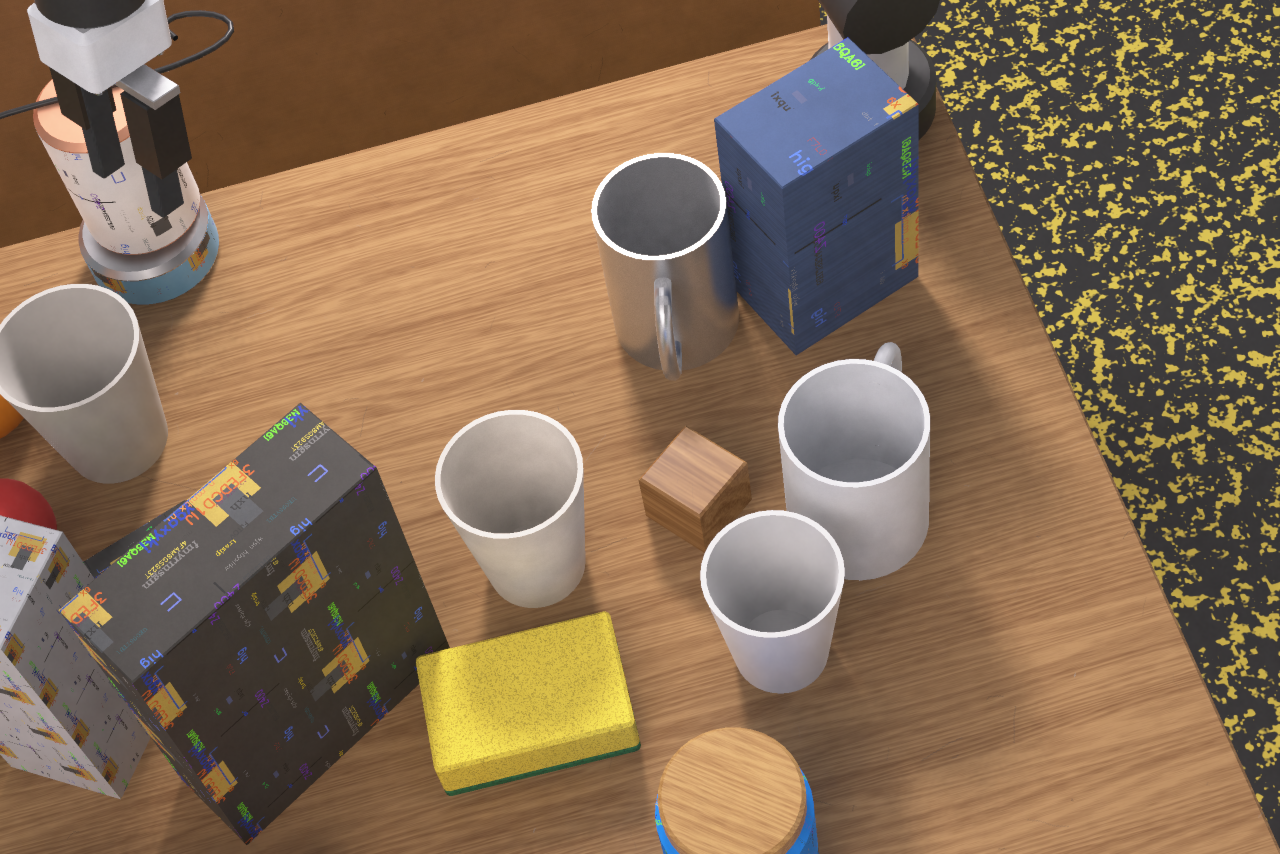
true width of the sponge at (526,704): 0.08 m
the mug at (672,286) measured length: 0.13 m
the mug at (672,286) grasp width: 0.07 m
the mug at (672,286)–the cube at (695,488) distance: 0.12 m
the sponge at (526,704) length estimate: 0.11 m
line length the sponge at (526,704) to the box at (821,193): 0.33 m
